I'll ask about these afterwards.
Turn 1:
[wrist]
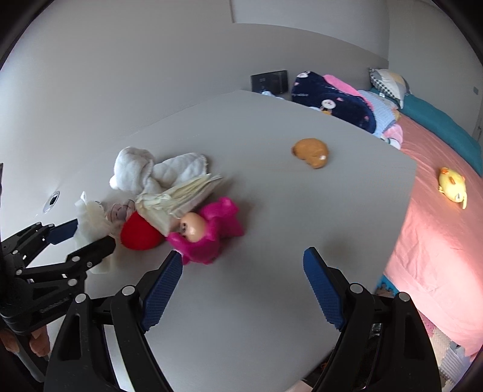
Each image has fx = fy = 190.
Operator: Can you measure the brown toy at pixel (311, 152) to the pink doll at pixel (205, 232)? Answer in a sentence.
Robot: I'd say 154 millimetres.
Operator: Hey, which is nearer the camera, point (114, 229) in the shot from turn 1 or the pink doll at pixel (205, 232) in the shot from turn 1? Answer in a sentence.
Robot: The pink doll at pixel (205, 232) in the shot from turn 1 is closest.
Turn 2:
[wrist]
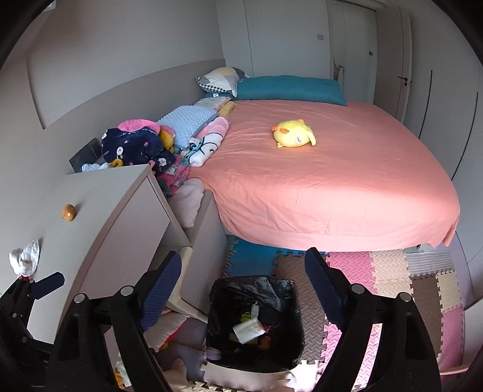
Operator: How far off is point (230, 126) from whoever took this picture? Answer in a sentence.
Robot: I'd estimate 1126 millimetres.
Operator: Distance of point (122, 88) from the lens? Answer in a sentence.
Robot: Point (122, 88) sits about 678 millimetres away.
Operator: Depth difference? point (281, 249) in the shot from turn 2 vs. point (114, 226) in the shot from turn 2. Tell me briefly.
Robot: Roughly 733 millimetres.
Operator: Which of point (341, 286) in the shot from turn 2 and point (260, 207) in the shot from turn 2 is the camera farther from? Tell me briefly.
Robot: Farther: point (260, 207) in the shot from turn 2
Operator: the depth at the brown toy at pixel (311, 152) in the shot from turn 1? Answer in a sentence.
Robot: That's 205 millimetres.
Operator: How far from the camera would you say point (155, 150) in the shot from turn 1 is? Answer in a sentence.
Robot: It's 284 millimetres away.
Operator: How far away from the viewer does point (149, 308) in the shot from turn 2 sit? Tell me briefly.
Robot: Depth: 67 millimetres.
